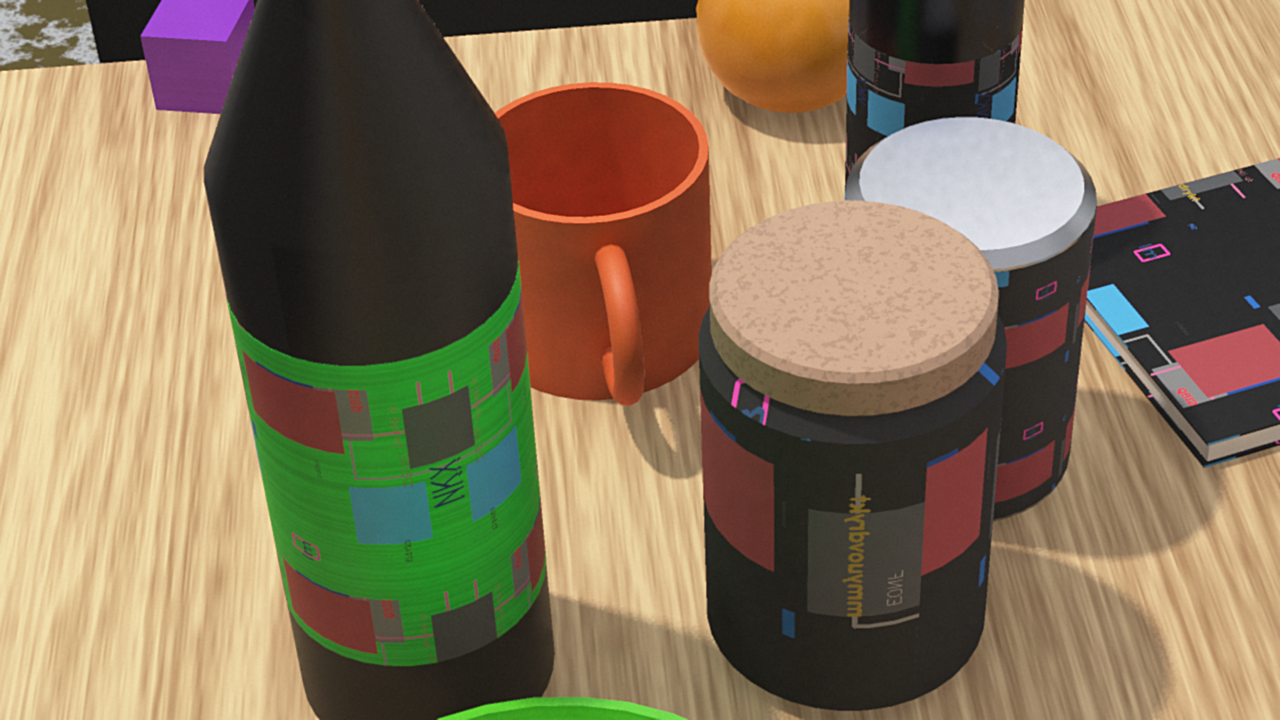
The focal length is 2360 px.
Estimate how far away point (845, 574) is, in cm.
64.5
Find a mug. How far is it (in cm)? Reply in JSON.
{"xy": [613, 255], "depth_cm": 74.8}
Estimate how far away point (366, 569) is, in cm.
63.2
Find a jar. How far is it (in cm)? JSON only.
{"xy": [850, 452], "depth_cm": 61.5}
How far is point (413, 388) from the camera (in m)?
0.592
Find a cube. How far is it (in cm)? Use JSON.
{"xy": [194, 52], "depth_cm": 91.8}
